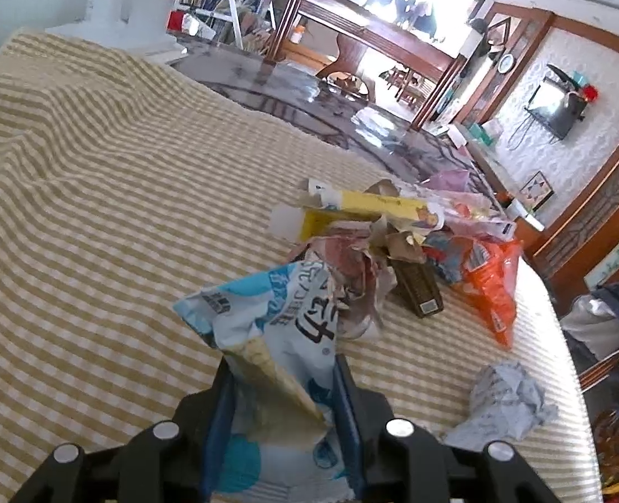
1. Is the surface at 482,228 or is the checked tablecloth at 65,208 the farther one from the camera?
the surface at 482,228
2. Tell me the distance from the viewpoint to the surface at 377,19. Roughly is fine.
0.62 m
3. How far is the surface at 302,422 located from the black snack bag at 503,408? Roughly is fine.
can't see any black snack bag
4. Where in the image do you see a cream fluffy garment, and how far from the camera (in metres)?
not visible
